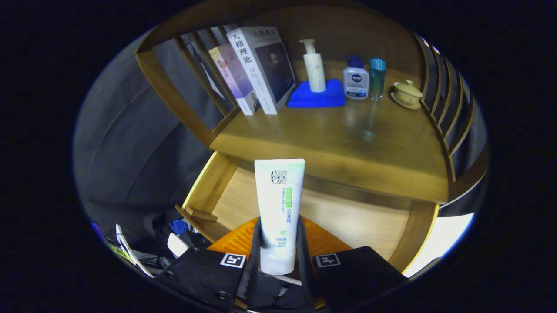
estimated depth of the wooden countertop at (x=348, y=143)	223 mm.
farther item, the countertop stand leaning books at (x=260, y=65) vs the blue cloth at (x=317, y=96)	The blue cloth.
nearer of the white pump bottle at (x=315, y=68) and the spot at (x=273, y=247)	The spot at (x=273, y=247).
line length the wooden countertop at (x=348, y=143) to the blue cloth at (x=317, y=96)	156 mm.
the spot at (x=344, y=232) depth (from camera)	243 mm.
